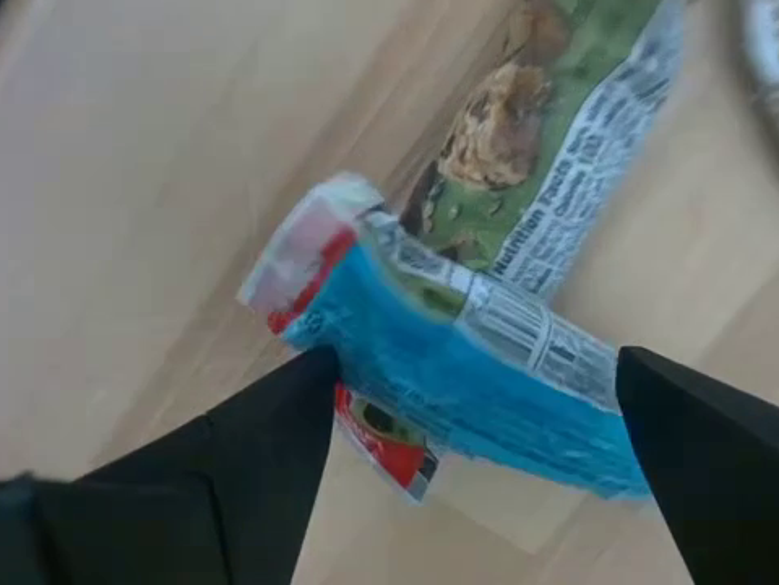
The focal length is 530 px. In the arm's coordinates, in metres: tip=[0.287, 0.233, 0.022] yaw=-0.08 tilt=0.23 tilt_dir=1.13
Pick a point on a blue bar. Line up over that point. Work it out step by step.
Blue bar: pixel (471, 398)
Going straight down, the gripper lands at: (471, 379)
Error right in the picture ≈ -0.002 m
Error up in the picture ≈ -0.001 m
Picture right, in the arm's axes = (cos(yaw), sin(yaw)) = (cos(-0.08), sin(-0.08)) = (0.997, -0.080)
Picture up, in the arm's axes = (-sin(yaw), cos(yaw)) = (0.080, 0.997)
Move = error right × picture right + error up × picture up = -0.002 × (0.997, -0.080) + (-0.001) × (0.080, 0.997) = (-0.002, -0.001) m
Goal = tip + move = (0.287, 0.233) + (-0.002, -0.001) = (0.285, 0.232) m
Distance to move = √((-0.002)² + (-0.001)²) = 0.002 m
Already lined up (within 0.02 m)? 0.002 < 0.02, so yes
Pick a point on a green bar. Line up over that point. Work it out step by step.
Green bar: pixel (549, 151)
Going straight down, the gripper lands at: (471, 379)
Error right in the picture ≈ 0.018 m
Error up in the picture ≈ 0.048 m
Picture right, in the arm's axes = (cos(yaw), sin(yaw)) = (cos(-0.08), sin(-0.08)) = (0.997, -0.080)
Picture up, in the arm's axes = (-sin(yaw), cos(yaw)) = (0.080, 0.997)
Move = error right × picture right + error up × picture up = 0.018 × (0.997, -0.080) + 0.048 × (0.080, 0.997) = (0.022, 0.046) m
Goal = tip + move = (0.287, 0.233) + (0.022, 0.046) = (0.309, 0.279) m
Distance to move = √(0.022² + 0.046²) = 0.051 m
Already lined up (within 0.02 m)? 0.051 ≥ 0.02, so no
